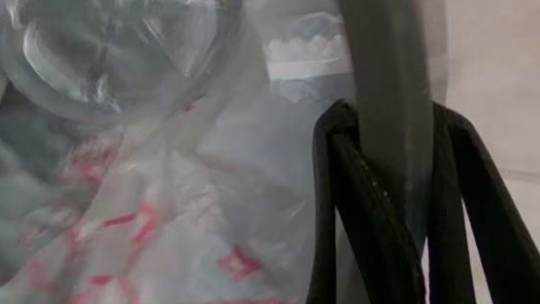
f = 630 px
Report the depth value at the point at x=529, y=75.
38.3cm
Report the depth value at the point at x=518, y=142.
40.5cm
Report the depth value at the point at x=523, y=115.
39.6cm
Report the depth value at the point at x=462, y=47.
38.3cm
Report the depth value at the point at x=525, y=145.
40.5cm
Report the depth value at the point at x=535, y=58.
37.8cm
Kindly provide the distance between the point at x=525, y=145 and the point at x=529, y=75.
5.0cm
